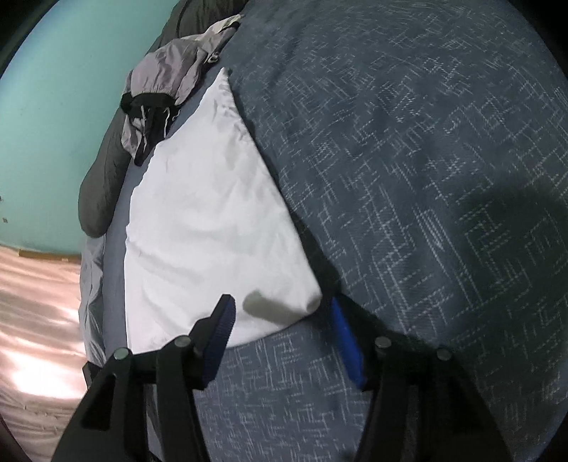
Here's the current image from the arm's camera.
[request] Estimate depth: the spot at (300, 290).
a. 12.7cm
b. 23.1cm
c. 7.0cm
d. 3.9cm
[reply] a
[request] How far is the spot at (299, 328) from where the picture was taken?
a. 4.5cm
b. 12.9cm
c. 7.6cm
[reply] b
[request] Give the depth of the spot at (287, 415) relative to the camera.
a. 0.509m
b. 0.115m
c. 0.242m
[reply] b
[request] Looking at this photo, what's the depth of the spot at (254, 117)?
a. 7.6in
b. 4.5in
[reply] a
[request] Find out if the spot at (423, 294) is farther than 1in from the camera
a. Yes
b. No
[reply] a
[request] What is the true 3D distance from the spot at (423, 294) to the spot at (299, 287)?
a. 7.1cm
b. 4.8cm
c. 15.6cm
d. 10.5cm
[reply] a
